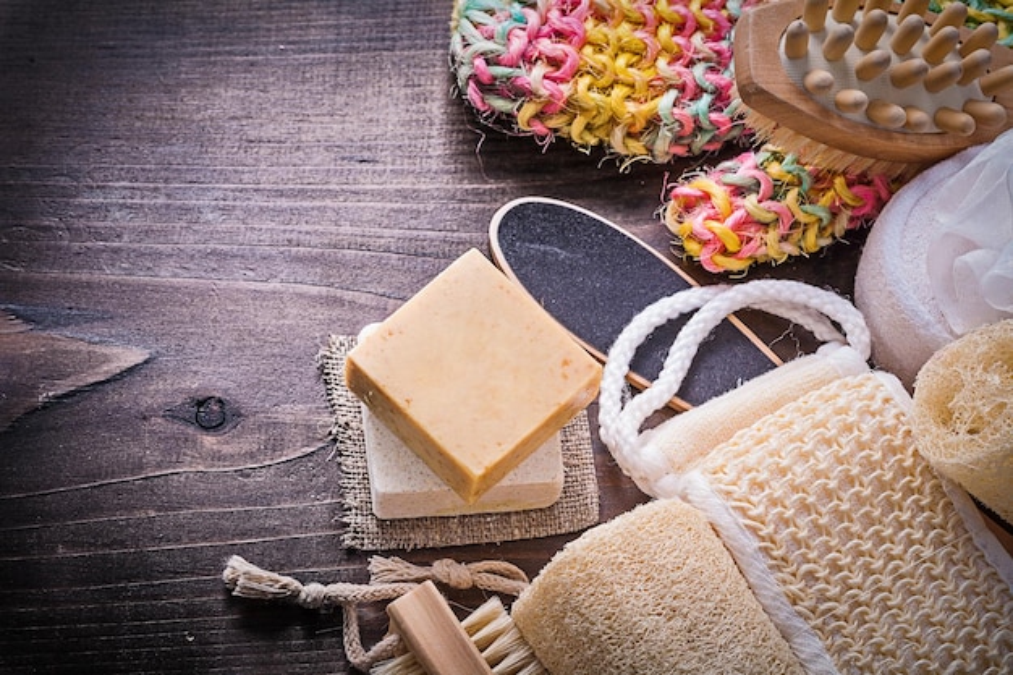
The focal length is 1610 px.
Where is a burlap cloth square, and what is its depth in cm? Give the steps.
Position in the image: (445, 526)
Edge pixels: (339, 455), (594, 523)
Size in pixels = √((594 − 339)² + (523 − 455)²) = 264 px
True size ≈ 9.7 cm
Distance from the camera = focal length × true size ÷ size in pixels = 1610 × 9.7 ÷ 264 = 59.2 cm
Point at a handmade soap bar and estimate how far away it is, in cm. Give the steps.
Position in the image: (471, 376)
Edge pixels: (351, 350), (591, 399)
Size in pixels = √((591 − 351)² + (399 − 350)²) = 245 px
True size ≈ 8.4 cm
Distance from the camera = focal length × true size ÷ size in pixels = 1610 × 8.4 ÷ 245 = 55.2 cm
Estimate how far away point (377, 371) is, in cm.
55.1
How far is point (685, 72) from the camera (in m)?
0.627
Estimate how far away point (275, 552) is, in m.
0.583
